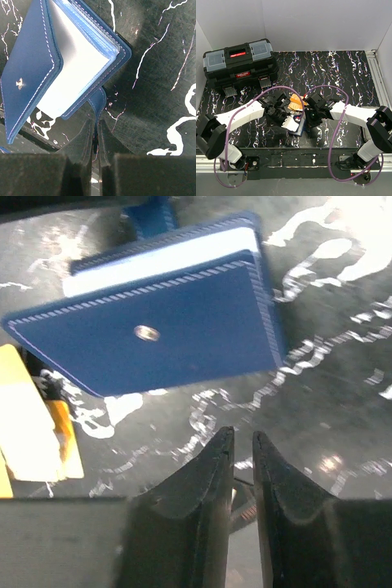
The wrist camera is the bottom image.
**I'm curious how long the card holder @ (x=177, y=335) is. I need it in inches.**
4.1

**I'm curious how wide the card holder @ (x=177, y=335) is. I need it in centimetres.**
7.4

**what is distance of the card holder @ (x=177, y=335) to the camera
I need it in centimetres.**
15.0

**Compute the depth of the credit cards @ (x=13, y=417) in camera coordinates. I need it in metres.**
0.214

